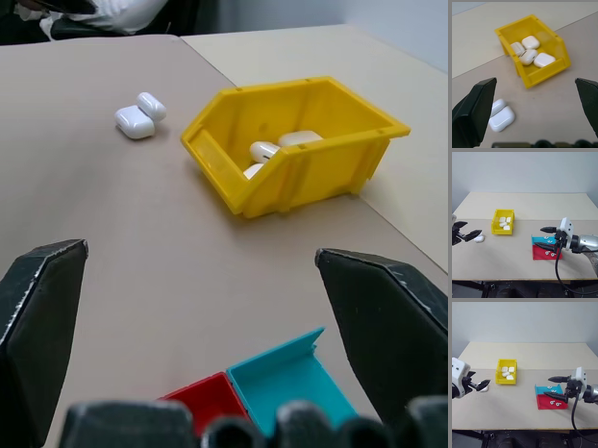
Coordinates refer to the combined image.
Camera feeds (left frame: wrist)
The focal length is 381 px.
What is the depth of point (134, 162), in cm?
41.1
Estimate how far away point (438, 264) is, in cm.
31.9
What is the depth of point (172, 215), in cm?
35.2
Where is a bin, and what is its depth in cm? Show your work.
Location: (297, 174)
Edges: (196, 161), (402, 123)
Size in pixels = sqrt((402 - 196)^2 + (161 - 123)^2) = 209 px
Real size ≈ 18.7 cm
Distance from the camera = focal length * real size / size in pixels = 381 * 18.7 / 209 = 34.1 cm
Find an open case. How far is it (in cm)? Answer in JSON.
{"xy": [139, 115], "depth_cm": 43.1}
